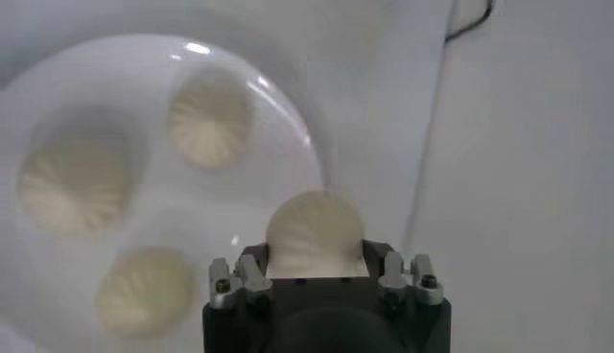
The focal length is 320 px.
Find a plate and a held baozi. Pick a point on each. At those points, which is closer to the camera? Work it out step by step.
Plate: pixel (125, 87), depth ≈ 29.1 cm
Held baozi: pixel (315, 230), depth ≈ 24.2 cm
Depths: 24.2 < 29.1
Closer to the camera: held baozi
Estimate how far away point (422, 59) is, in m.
0.442
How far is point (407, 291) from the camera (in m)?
0.161
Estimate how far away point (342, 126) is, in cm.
39.7
